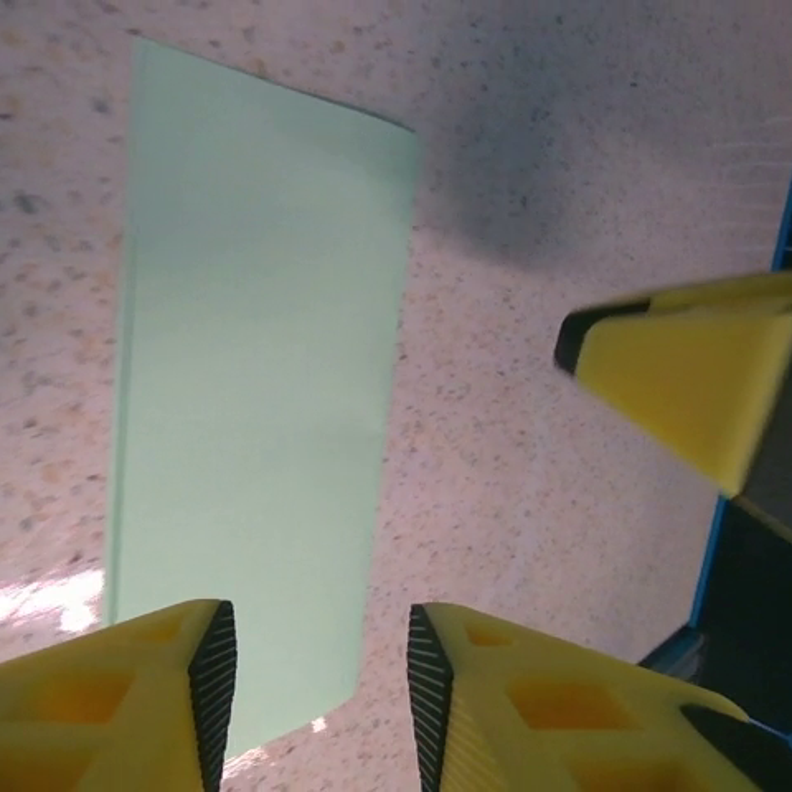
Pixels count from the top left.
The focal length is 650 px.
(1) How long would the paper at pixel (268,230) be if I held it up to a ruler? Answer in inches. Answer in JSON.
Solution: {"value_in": 7.7}
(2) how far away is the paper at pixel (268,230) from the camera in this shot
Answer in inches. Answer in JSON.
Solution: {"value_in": 6.7}
